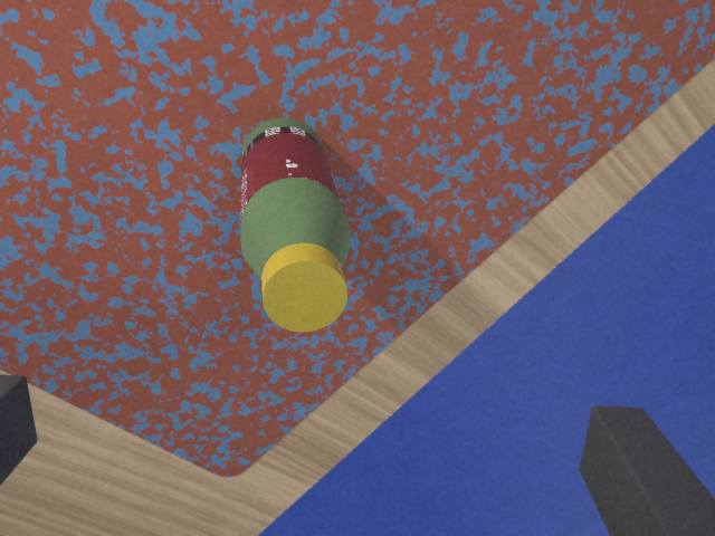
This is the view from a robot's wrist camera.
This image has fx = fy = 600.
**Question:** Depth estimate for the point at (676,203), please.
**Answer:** About 1199 mm from the camera.

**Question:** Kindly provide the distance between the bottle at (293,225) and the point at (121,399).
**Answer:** Just about 239 mm.

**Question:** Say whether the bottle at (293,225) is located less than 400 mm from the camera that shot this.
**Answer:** Yes.

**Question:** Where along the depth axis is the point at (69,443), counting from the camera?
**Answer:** Its depth is about 410 mm.

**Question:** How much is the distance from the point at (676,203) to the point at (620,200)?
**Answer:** About 946 mm, straight-line.

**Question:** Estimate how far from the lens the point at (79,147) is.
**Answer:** Roughly 311 mm.

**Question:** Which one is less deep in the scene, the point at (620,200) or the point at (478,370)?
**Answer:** Looks like the point at (620,200).

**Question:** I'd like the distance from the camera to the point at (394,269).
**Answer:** Approximately 379 mm.

